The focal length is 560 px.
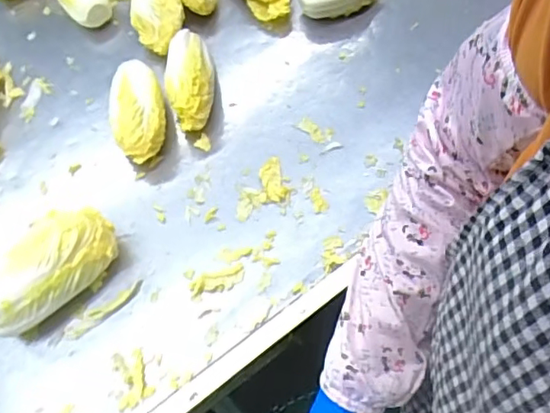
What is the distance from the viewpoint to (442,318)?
33.6 centimetres

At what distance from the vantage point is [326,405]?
41.0 cm

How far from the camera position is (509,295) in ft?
0.798

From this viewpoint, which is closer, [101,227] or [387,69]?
[101,227]

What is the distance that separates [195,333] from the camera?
1.774 ft

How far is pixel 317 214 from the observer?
583 millimetres

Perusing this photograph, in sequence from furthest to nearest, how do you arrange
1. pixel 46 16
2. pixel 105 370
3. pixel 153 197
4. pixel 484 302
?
pixel 46 16 → pixel 153 197 → pixel 105 370 → pixel 484 302

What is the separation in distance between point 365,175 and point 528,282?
1.226 feet

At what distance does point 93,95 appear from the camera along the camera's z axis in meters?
0.684

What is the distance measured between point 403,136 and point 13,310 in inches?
16.30

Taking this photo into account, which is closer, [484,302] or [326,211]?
[484,302]

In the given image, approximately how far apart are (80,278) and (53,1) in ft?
1.360

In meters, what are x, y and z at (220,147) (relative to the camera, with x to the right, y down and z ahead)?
(-0.061, -0.067, 0.638)

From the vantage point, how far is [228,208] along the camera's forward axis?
597 millimetres

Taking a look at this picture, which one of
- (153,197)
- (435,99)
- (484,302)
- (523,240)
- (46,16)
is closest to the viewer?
(523,240)

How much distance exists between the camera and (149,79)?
630mm

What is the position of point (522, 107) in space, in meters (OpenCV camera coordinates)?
(0.129, -0.052, 0.280)

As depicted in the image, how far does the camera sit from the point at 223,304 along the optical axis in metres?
0.551

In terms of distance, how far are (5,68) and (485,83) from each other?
61.1cm

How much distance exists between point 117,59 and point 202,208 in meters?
0.241

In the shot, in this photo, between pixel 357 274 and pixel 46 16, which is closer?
pixel 357 274

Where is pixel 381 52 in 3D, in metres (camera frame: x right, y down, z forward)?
(0.132, -0.191, 0.676)

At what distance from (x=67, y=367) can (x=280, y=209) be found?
9.69 inches
